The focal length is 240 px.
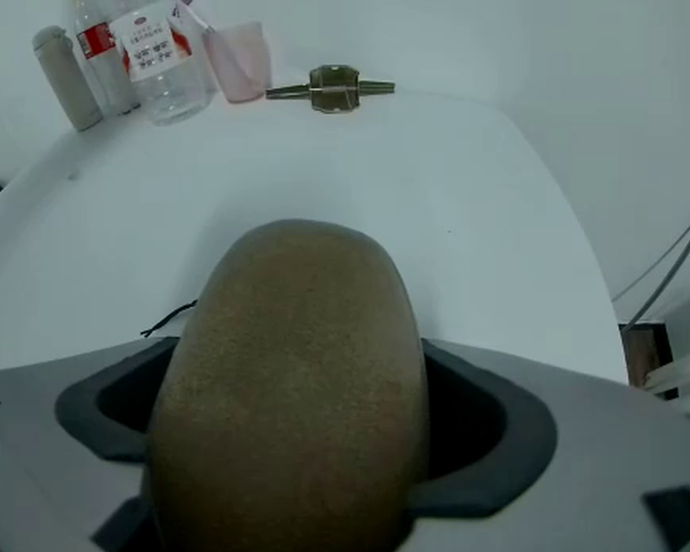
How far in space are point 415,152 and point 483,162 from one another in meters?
0.077

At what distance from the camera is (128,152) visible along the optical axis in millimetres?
202

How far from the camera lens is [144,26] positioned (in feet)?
0.351

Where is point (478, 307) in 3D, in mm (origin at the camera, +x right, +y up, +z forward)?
(87, -23, 154)

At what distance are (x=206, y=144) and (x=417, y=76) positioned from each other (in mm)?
299

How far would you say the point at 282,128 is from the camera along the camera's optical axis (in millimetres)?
230

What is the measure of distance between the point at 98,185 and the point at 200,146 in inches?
5.49

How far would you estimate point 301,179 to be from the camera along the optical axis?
0.194m

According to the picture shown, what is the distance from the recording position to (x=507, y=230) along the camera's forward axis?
0.185 metres

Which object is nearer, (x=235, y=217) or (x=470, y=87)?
(x=235, y=217)

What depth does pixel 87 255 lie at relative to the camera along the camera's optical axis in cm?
13.9

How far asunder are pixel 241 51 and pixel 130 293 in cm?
30.5

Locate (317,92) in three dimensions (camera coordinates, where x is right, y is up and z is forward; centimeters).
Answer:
(-2.4, 21.0, 22.4)

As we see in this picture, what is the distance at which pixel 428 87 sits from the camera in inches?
10.80

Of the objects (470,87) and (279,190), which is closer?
(279,190)

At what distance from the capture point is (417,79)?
0.872ft

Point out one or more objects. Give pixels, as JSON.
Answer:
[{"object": "case", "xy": [293, 298]}]

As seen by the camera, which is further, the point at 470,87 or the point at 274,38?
the point at 470,87
